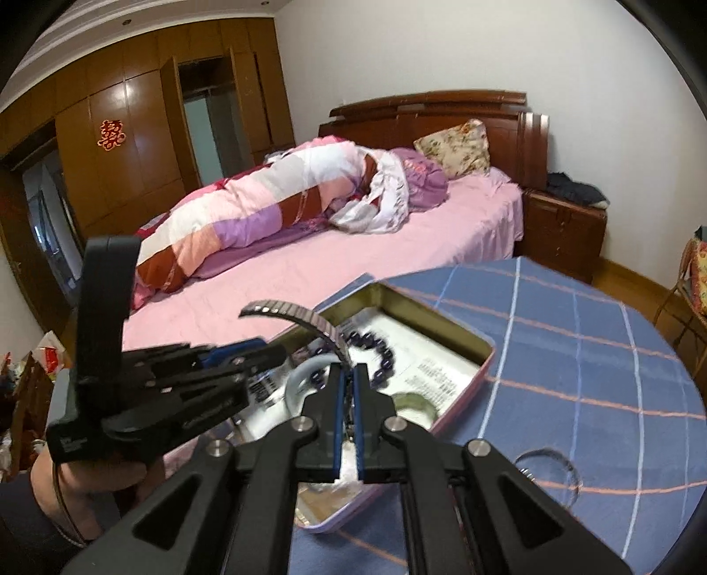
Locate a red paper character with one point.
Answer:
(112,135)

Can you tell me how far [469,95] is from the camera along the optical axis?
124.1 cm

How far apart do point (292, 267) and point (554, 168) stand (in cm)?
176.7

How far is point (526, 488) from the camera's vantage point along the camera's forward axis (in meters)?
0.045

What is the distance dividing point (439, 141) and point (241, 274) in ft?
4.629

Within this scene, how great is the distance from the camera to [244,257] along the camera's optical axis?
0.869 metres

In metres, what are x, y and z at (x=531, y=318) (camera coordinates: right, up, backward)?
(0.219, -0.019, -0.262)

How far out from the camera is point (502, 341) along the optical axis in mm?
251

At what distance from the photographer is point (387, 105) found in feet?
5.631

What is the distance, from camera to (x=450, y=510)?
4.5 centimetres

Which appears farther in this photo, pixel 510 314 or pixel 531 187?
pixel 531 187

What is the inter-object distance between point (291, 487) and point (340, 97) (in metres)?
2.875

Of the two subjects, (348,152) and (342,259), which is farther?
(348,152)

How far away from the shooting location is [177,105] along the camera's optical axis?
1596 millimetres

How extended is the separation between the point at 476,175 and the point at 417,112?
0.767m

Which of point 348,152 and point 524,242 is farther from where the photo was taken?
point 524,242

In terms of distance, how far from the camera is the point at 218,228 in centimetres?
78.1

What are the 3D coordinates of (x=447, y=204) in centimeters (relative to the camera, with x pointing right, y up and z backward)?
(45.5, 43.1, -108.3)

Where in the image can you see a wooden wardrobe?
(133, 146)
